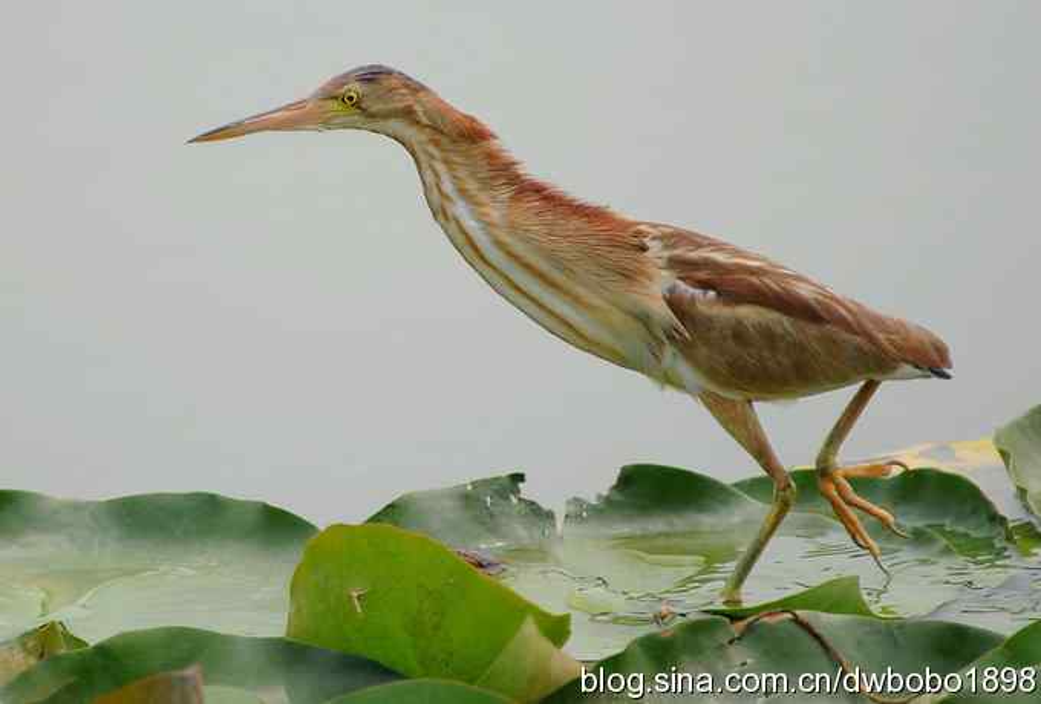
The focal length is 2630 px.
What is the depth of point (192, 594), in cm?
102.9
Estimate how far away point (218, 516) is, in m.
1.076
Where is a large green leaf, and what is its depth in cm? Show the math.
Position in the image: (703, 544)
Opposite edges: (377, 516), (1024, 557)
Span in pixels = sqrt((1024 - 377)^2 + (557 - 516)^2) = 648 px
Physical span: about 27.0 cm
Depth = focal length * physical span / span in pixels = 2630 * 27.0 / 648 = 109.6 cm
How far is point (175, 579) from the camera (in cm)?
104.6
